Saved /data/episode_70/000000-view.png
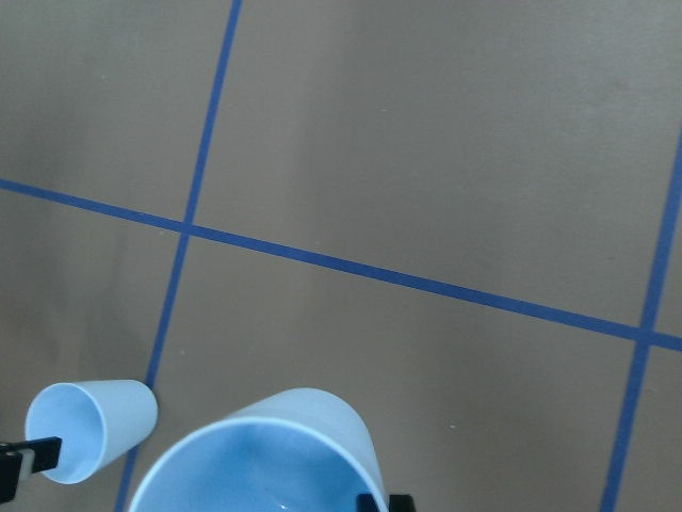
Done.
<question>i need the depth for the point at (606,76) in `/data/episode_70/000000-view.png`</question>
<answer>The camera is 0.384 metres from the point at (606,76) in `/data/episode_70/000000-view.png`.</answer>
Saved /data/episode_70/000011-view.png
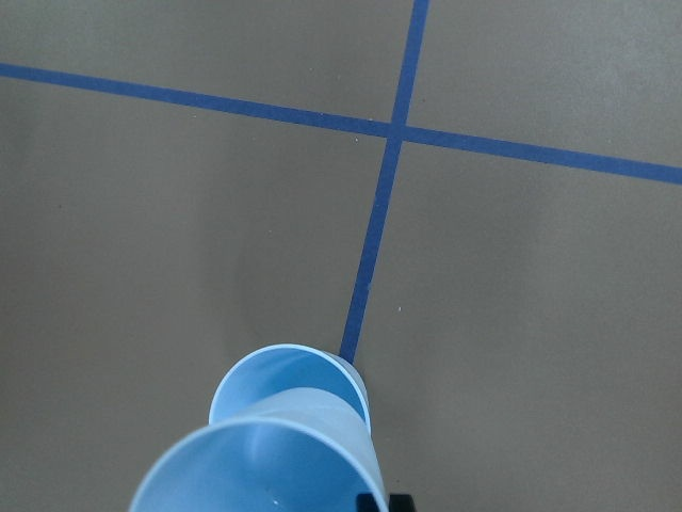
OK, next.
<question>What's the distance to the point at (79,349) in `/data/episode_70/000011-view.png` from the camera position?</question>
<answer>Looks like 0.338 metres.</answer>
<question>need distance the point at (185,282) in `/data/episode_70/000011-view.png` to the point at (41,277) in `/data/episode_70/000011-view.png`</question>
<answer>~0.110 metres</answer>
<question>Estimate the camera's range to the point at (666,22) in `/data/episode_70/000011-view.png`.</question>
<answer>Maybe 0.303 metres.</answer>
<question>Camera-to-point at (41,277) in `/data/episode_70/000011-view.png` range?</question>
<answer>0.349 metres or so.</answer>
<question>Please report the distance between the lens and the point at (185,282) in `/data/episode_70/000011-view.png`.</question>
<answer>I'd estimate 0.332 metres.</answer>
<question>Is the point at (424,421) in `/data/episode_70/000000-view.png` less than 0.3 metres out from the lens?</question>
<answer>no</answer>
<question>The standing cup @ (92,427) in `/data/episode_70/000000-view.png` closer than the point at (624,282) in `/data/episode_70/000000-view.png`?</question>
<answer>no</answer>
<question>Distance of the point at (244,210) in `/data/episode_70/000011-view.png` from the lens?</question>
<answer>It's about 0.331 metres away.</answer>
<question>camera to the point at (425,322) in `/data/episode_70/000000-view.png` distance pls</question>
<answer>0.404 metres from the camera.</answer>
